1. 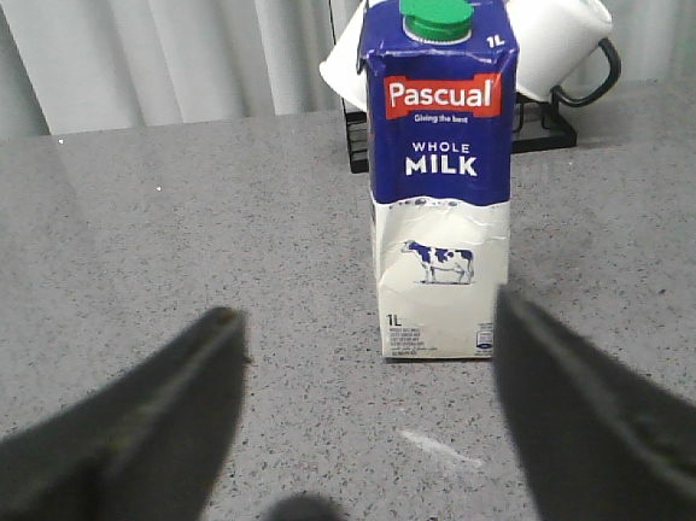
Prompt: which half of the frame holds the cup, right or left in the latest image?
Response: Right

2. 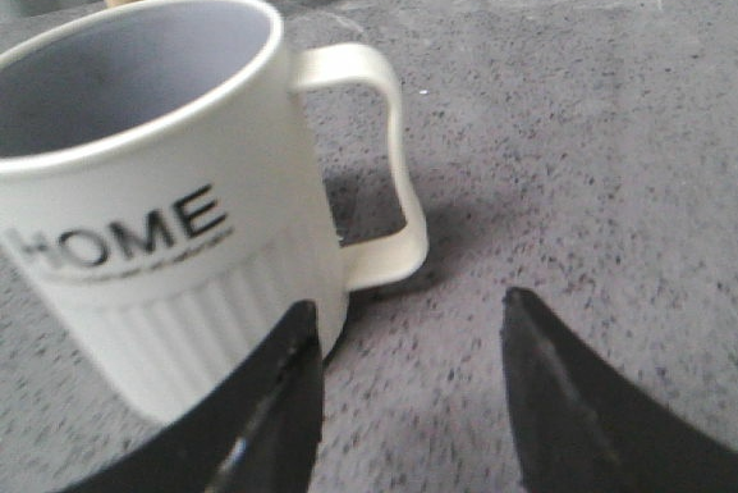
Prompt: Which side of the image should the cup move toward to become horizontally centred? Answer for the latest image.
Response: Right

